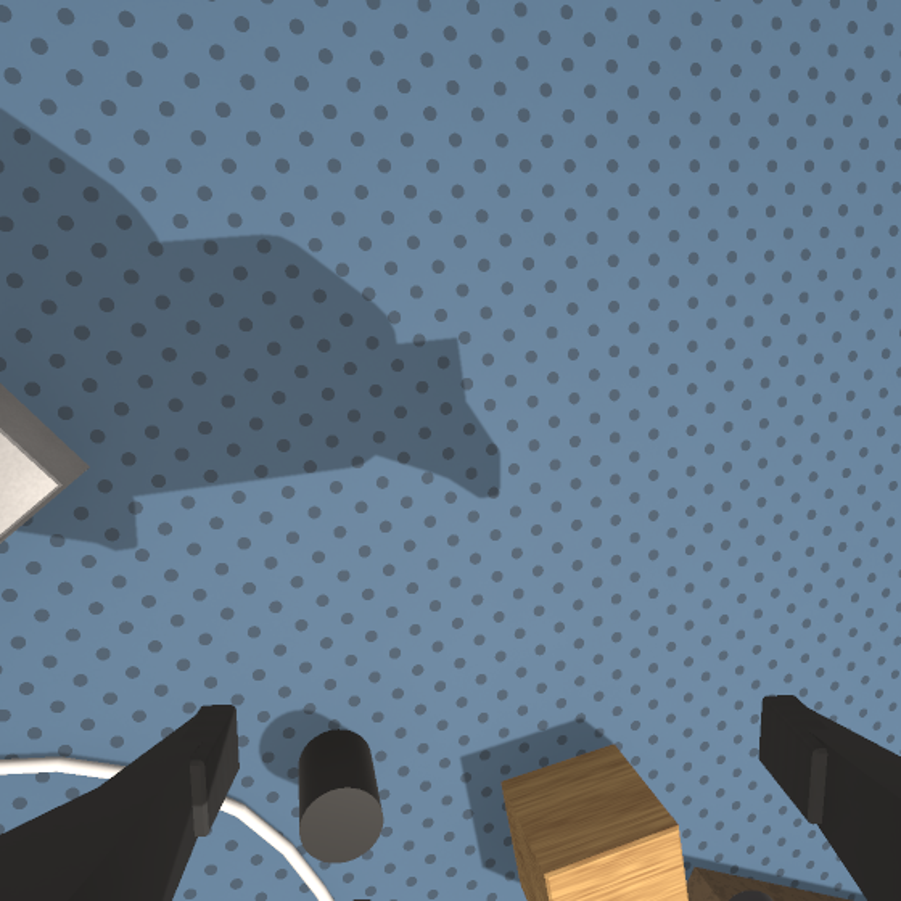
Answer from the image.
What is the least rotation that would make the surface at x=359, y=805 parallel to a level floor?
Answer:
About 0 degrees.
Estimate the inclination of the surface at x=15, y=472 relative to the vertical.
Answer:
About 90 degrees.
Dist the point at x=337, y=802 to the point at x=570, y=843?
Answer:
About 6.0cm.
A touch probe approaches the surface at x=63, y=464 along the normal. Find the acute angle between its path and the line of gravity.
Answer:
About 90 degrees.
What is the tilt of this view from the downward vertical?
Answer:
About 16 degrees.
